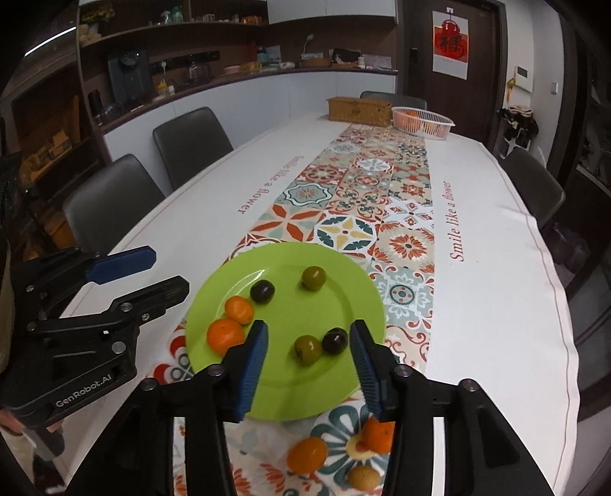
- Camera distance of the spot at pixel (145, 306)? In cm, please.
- around 10.5 cm
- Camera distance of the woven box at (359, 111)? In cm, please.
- around 78.8 cm
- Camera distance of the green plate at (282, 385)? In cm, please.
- around 20.2 cm
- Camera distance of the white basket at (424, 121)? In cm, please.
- around 66.7 cm
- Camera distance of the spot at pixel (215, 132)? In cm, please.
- around 98.4 cm
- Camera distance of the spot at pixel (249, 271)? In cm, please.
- around 29.7 cm
